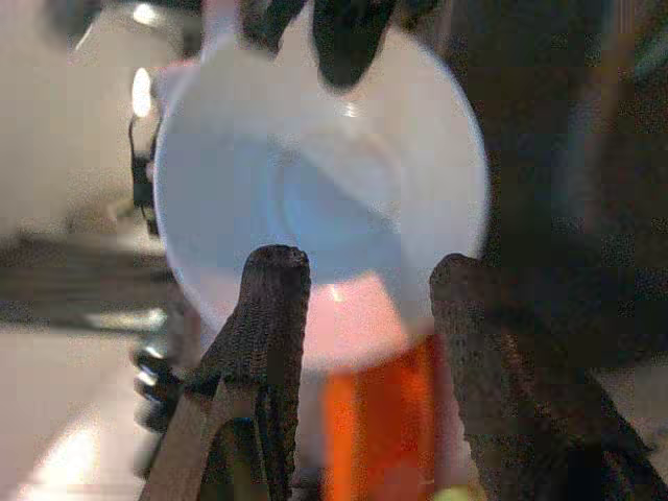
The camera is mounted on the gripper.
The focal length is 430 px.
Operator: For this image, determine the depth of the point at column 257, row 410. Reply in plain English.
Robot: It's about 0.059 m away.
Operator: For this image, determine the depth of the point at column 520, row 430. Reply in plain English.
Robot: It's about 0.062 m away.
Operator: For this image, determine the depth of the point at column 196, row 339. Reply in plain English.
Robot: It's about 0.578 m away.
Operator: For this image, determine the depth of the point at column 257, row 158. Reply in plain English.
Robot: It's about 0.221 m away.
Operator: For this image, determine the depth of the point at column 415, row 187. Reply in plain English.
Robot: It's about 0.213 m away.
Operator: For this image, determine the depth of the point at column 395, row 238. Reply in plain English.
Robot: It's about 0.218 m away.
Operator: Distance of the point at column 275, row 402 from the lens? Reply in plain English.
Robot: I'd say 0.063 m.
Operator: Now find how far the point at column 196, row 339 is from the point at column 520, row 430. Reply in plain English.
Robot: Roughly 0.570 m in a straight line.
